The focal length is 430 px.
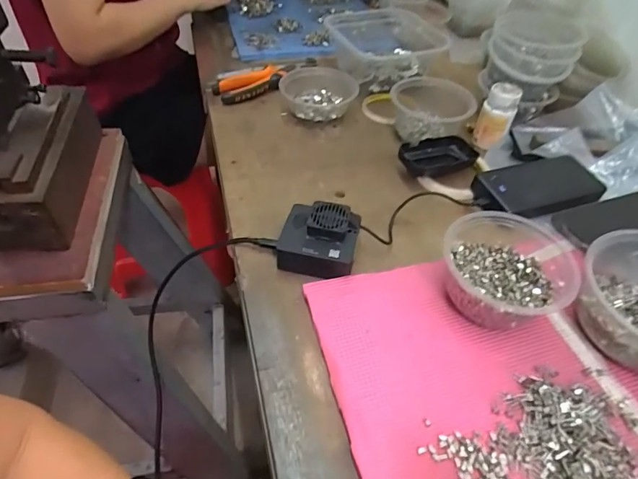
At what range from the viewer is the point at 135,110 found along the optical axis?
0.844m

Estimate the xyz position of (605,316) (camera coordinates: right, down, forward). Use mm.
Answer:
(248, 66, 369)

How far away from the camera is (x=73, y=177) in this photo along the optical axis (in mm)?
464

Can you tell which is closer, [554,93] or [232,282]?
[554,93]

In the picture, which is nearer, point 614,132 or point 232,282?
point 614,132

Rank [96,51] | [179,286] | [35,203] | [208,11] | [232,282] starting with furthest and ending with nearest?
[232,282]
[179,286]
[208,11]
[96,51]
[35,203]

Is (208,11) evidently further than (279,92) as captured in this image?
Yes

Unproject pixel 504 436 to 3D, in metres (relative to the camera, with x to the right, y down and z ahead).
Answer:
(0.144, 0.153, 0.332)

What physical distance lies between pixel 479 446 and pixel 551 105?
1.635ft

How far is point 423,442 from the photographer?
0.326 metres

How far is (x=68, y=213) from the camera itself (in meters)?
0.478

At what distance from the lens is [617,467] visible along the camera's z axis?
12.46 inches

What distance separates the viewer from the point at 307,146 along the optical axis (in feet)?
2.000

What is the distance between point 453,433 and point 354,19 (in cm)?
67.2

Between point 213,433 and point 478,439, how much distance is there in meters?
0.602

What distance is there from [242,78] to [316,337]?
17.79 inches

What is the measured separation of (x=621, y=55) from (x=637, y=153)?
0.508 ft

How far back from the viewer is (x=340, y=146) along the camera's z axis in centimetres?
61.1

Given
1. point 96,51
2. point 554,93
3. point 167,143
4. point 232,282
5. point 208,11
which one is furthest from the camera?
point 232,282

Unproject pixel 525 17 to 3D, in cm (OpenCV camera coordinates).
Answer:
(28.2, -30.2, 58.2)

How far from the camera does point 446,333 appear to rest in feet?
1.292

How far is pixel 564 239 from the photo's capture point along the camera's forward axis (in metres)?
0.474

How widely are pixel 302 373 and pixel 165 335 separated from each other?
84.7 centimetres
